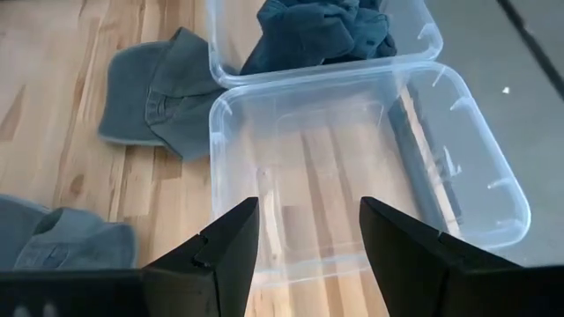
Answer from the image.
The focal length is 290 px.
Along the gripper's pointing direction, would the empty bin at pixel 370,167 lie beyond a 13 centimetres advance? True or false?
true
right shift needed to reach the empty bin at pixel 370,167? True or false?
true
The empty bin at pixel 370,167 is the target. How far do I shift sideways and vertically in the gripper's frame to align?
right: 11.1 centimetres; down: 10.2 centimetres
